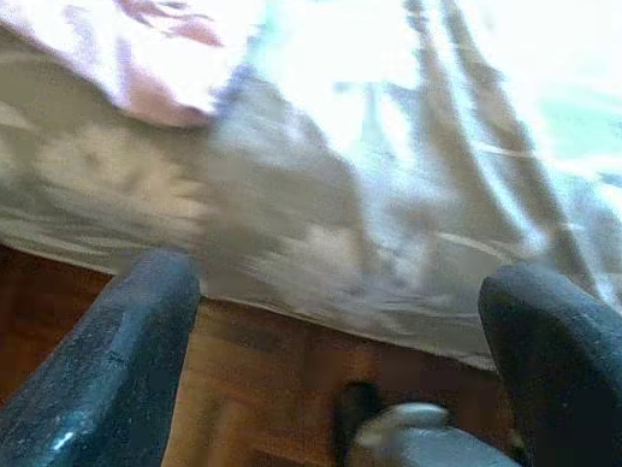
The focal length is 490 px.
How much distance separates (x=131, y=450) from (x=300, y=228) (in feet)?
0.739

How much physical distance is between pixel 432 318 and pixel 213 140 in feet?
0.643

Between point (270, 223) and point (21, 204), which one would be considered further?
point (21, 204)

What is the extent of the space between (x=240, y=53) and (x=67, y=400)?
0.776 ft

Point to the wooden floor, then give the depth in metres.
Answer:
(220, 437), 0.648 metres

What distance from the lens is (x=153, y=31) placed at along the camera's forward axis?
0.259m

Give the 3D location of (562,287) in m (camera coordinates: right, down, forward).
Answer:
(0.043, 0.009, 0.083)

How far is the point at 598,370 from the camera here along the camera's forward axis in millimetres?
66

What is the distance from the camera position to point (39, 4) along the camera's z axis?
255mm

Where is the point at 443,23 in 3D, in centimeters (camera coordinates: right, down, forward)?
(7.4, -11.8, 27.6)

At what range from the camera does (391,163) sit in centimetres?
27.1

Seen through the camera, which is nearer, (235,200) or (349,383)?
(235,200)

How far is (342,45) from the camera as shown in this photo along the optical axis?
0.273 meters

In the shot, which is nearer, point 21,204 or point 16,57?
point 16,57

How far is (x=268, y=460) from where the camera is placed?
0.642 metres

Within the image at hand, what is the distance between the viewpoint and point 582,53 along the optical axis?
0.275m

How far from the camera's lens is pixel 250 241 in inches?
11.82

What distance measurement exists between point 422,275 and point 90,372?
0.812 feet
